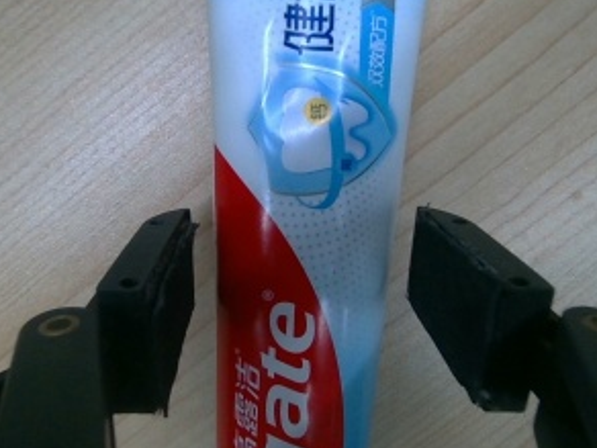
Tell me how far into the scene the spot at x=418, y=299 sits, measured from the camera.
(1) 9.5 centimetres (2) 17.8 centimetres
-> 1
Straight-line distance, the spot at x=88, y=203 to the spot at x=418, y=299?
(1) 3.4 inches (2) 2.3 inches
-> 1
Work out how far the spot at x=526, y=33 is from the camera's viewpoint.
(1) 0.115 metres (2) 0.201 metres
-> 1
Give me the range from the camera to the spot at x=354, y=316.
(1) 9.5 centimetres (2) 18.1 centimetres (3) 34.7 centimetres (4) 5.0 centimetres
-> 1
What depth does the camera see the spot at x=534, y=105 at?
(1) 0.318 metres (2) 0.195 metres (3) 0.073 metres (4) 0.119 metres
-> 4
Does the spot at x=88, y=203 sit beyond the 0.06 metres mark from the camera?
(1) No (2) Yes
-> 2
